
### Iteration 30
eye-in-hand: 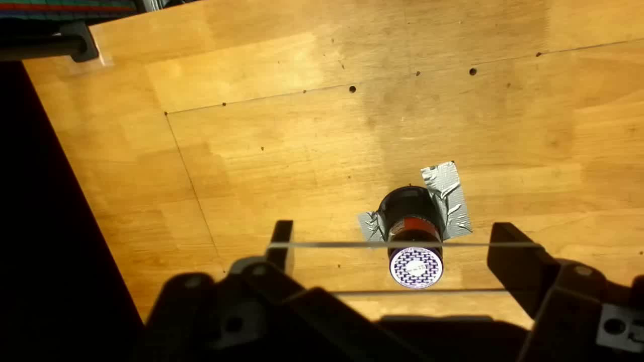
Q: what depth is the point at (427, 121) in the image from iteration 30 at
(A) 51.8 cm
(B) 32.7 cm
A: A

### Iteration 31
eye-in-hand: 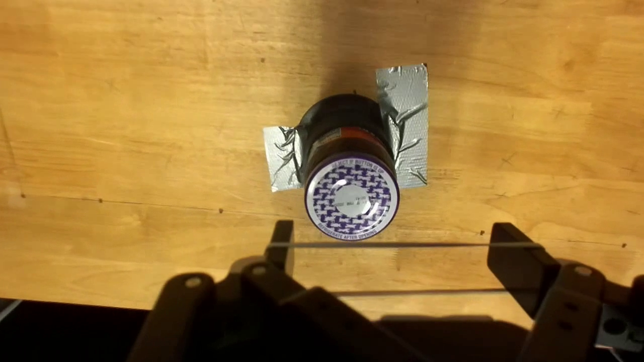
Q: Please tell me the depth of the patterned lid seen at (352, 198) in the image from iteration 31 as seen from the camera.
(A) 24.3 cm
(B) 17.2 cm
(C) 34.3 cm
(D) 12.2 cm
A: A
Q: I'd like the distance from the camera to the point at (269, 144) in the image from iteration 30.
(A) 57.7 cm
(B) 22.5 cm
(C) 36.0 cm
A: A
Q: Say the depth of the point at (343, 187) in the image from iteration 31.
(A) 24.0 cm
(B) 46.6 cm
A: A
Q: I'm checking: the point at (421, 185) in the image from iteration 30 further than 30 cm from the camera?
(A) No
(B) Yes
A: B
